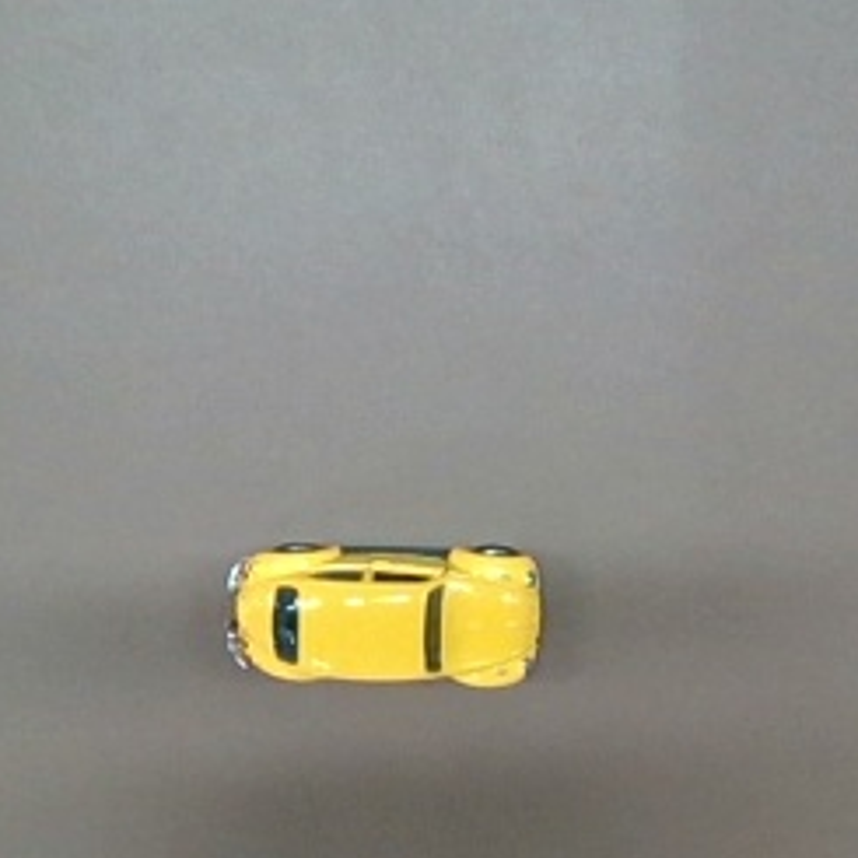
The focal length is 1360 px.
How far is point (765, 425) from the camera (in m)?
0.485
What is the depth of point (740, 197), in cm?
47.3
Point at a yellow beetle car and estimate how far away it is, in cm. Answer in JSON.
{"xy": [316, 614], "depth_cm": 45.5}
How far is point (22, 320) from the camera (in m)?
0.470
